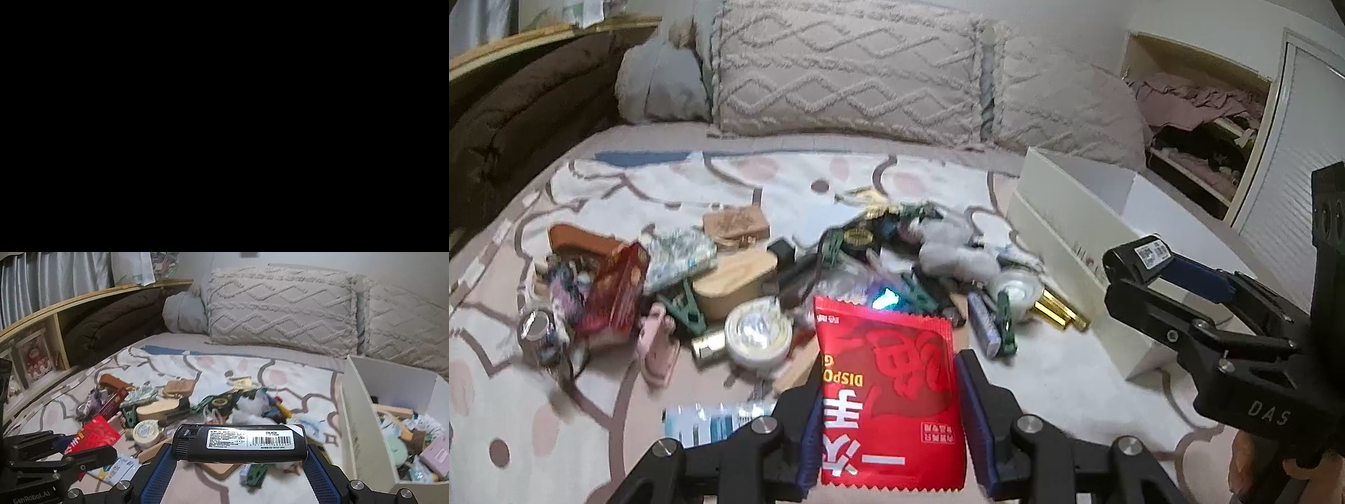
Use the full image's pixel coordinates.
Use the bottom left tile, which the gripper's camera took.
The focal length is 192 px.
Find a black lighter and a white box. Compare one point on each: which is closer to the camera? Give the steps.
Black lighter: at (240, 441), depth ≈ 10.6 cm
White box: at (398, 383), depth ≈ 31.8 cm
Depths: 10.6 < 31.8
Closer: black lighter
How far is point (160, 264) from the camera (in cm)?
83.4
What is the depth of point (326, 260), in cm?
87.3
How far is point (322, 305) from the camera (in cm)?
66.2
